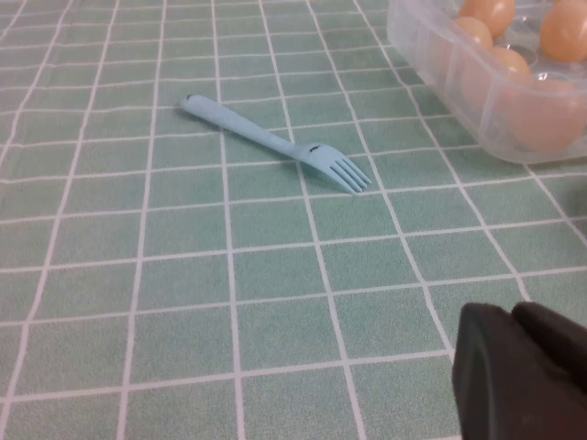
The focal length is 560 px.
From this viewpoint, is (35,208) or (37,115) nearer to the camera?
(35,208)

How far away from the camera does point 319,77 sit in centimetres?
42.1

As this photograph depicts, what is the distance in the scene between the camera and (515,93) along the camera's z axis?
0.31m

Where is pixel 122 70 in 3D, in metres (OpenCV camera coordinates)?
(-0.133, -0.120, 0.433)

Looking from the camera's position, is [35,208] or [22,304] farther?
[35,208]

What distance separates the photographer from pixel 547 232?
0.29 m

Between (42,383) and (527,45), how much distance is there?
0.42 meters

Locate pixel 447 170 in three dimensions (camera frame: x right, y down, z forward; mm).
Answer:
(90, -33, 333)

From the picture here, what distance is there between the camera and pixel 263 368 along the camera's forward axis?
231mm

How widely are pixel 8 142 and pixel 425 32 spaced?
0.933 ft

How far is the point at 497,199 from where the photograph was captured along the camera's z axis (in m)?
0.31

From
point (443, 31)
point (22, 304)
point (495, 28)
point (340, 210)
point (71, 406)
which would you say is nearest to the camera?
point (71, 406)

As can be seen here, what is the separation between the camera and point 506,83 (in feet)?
1.01

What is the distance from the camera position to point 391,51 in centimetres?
45.2

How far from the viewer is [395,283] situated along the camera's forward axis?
26.5 cm

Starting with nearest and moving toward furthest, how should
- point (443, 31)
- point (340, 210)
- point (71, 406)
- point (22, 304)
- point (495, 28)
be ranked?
point (71, 406) < point (22, 304) < point (340, 210) < point (443, 31) < point (495, 28)

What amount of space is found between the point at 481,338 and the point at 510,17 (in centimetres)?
42.8

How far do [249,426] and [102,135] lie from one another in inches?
9.05

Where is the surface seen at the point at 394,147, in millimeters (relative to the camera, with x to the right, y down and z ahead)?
(63, -50, 352)

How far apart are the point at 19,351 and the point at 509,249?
0.23 metres

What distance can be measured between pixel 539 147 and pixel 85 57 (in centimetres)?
34.5

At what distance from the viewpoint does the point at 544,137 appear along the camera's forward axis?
33.0 cm

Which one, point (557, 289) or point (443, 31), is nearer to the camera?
point (557, 289)
